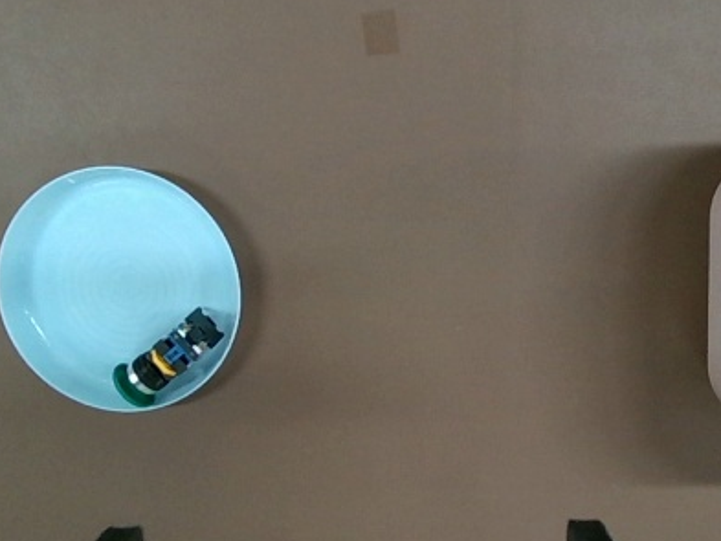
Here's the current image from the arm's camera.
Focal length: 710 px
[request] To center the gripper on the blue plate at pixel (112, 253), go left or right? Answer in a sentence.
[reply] Measured against the claw, the blue plate at pixel (112, 253) lies left.
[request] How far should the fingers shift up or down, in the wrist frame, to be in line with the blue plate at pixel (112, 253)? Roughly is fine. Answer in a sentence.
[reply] The TCP, moving up or down in the tool frame to center on the blue plate at pixel (112, 253), needs to go 4 cm up.
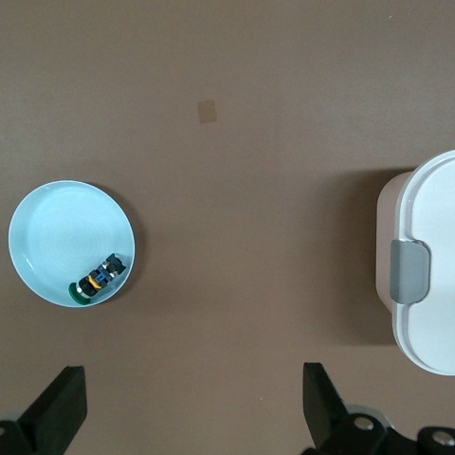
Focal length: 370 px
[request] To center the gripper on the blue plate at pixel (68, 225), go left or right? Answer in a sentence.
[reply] Measured against the claw, the blue plate at pixel (68, 225) lies left.
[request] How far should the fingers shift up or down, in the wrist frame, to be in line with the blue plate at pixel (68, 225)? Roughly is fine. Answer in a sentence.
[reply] The TCP, moving up or down in the tool frame to center on the blue plate at pixel (68, 225), needs to go 4 cm up.
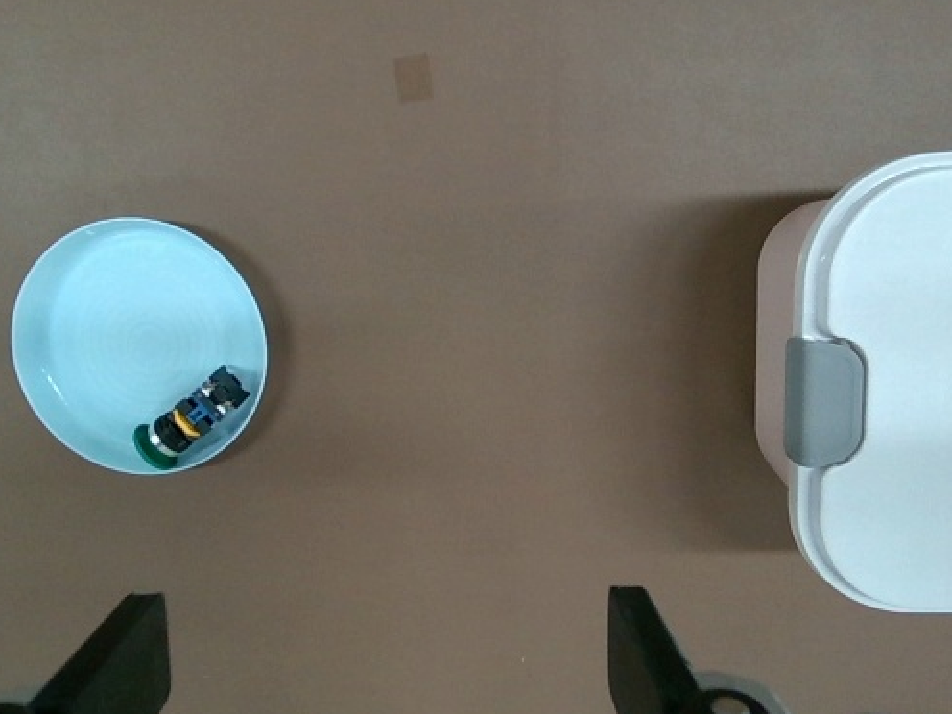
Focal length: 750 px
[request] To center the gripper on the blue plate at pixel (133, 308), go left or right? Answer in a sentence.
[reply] Measured against the claw, the blue plate at pixel (133, 308) lies left.
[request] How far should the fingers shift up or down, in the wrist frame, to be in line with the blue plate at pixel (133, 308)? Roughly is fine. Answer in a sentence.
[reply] The TCP, moving up or down in the tool frame to center on the blue plate at pixel (133, 308), needs to go 4 cm up.
